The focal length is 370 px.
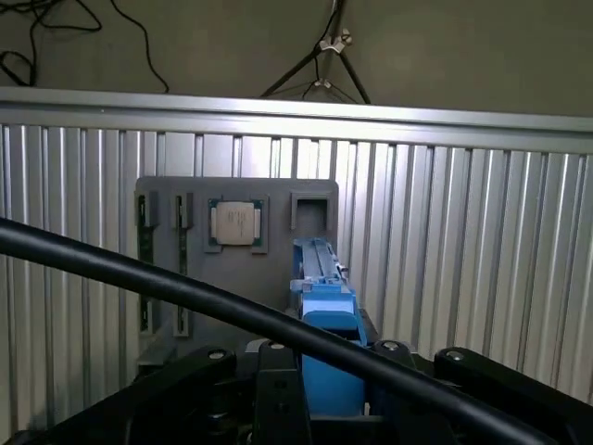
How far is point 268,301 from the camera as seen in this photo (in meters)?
0.380

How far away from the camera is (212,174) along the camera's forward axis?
374mm

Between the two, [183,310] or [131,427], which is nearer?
[131,427]

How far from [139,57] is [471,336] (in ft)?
4.033

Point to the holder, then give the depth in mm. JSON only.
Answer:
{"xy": [279, 197], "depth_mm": 368}

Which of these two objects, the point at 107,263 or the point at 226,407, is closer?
the point at 107,263

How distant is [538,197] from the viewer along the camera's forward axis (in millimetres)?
383

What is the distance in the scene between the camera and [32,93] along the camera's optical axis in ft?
1.198

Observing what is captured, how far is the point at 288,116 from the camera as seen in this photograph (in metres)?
0.373

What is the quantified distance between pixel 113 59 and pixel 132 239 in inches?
40.85

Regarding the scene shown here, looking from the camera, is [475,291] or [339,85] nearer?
[475,291]

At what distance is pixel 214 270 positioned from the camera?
14.85 inches

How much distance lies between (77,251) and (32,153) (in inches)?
15.17

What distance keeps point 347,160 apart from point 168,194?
186 millimetres

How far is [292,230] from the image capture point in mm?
371

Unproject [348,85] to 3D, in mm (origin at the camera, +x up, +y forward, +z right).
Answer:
(431, 1113, 161)

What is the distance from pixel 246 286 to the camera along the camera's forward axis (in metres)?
0.379

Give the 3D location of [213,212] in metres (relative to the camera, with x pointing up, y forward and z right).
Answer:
(0.014, 0.359, -0.081)

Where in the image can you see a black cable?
(139, 274)
